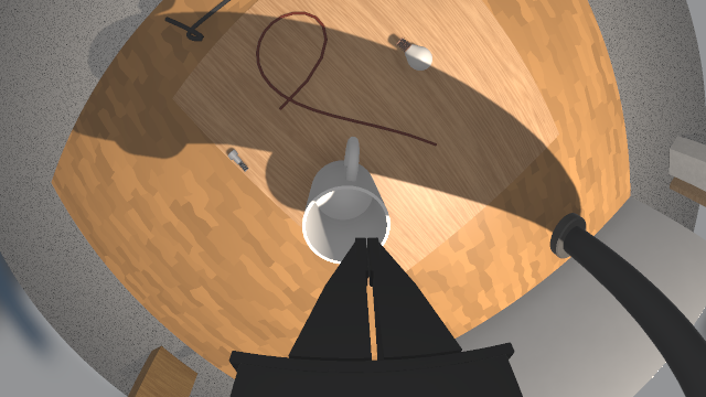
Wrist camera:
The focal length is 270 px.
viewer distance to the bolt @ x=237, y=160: 30 centimeters
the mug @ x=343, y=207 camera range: 34 centimeters
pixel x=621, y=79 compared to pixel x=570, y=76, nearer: pixel x=570, y=76
